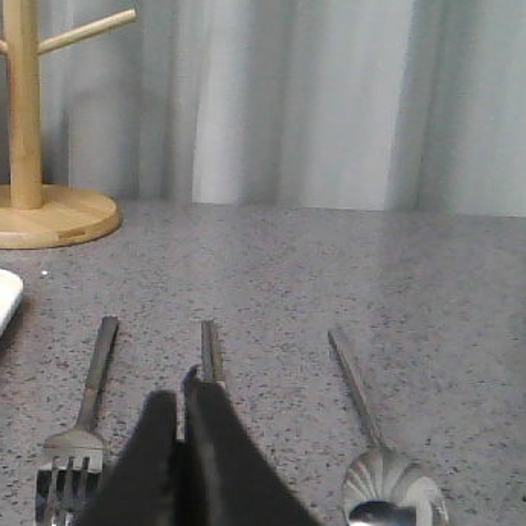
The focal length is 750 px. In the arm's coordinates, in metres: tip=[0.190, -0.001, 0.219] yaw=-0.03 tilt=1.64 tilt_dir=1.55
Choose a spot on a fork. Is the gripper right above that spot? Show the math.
Fork: pixel (81, 441)
Spot straight below the gripper: below the picture
Error right in the picture ≈ -0.038 m
Error up in the picture ≈ 0.154 m
Picture right, in the arm's axes = (cos(yaw), sin(yaw)) = (cos(-0.03), sin(-0.03)) = (1.000, -0.030)
Picture up, in the arm's axes = (-sin(yaw), cos(yaw)) = (0.030, 1.000)
Move = error right × picture right + error up × picture up = -0.038 × (1.000, -0.030) + 0.154 × (0.030, 1.000) = (-0.033, 0.155) m
Goal = tip + move = (0.190, -0.001) + (-0.033, 0.155) = (0.157, 0.154) m
Distance to move = √((-0.033)² + 0.155²) = 0.158 m
Lined up (within 0.02 m)? 0.158 ≥ 0.02, so no
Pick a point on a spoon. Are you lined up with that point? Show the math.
Spoon: pixel (378, 467)
Spot straight below the gripper: below the picture
Error right in the picture ≈ 0.080 m
Error up in the picture ≈ 0.161 m
Picture right, in the arm's axes = (cos(yaw), sin(yaw)) = (cos(-0.03), sin(-0.03)) = (1.000, -0.030)
Picture up, in the arm's axes = (-sin(yaw), cos(yaw)) = (0.030, 1.000)
Move = error right × picture right + error up × picture up = 0.080 × (1.000, -0.030) + 0.161 × (0.030, 1.000) = (0.085, 0.159) m
Goal = tip + move = (0.190, -0.001) + (0.085, 0.159) = (0.275, 0.158) m
Distance to move = √(0.085² + 0.159²) = 0.180 m
Lined up (within 0.02 m)? 0.180 ≥ 0.02, so no
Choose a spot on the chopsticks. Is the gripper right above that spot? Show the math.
Chopsticks: pixel (208, 349)
Spot straight below the gripper: below the picture
Error right in the picture ≈ 0.015 m
Error up in the picture ≈ 0.259 m
Picture right, in the arm's axes = (cos(yaw), sin(yaw)) = (cos(-0.03), sin(-0.03)) = (1.000, -0.030)
Picture up, in the arm's axes = (-sin(yaw), cos(yaw)) = (0.030, 1.000)
Move = error right × picture right + error up × picture up = 0.015 × (1.000, -0.030) + 0.259 × (0.030, 1.000) = (0.023, 0.259) m
Goal = tip + move = (0.190, -0.001) + (0.023, 0.259) = (0.213, 0.258) m
Distance to move = √(0.023² + 0.259²) = 0.260 m
Lined up (within 0.02 m)? 0.260 ≥ 0.02, so no
